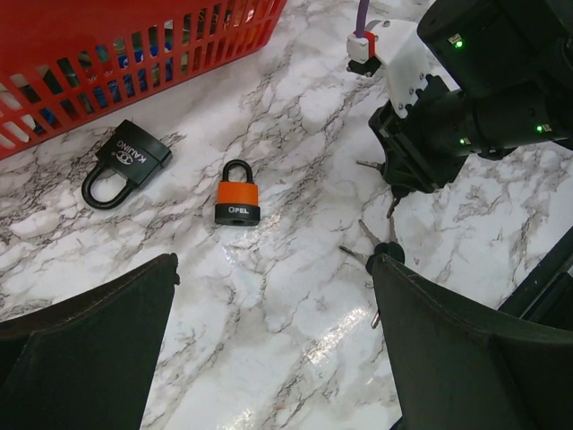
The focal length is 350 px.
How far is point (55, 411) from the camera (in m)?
0.074
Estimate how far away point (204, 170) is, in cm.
37.8
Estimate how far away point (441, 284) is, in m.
0.412
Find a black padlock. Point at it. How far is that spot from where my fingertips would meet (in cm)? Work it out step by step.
Where the fingertips would meet: at (273, 263), depth ≈ 14.9 cm
Black padlock: at (132, 152), depth ≈ 33.7 cm
Ahead = object depth - fingertip depth = 33.7 - 14.9 = 18.8 cm
Right of the fingertips ≈ -14.5 cm
Down from the fingertips ≈ -8.3 cm
Distance = sqrt(ahead^2 + right^2 + down^2) = sqrt(18.8^2 + (-14.5)^2 + (-8.3)^2) = 25.2 cm
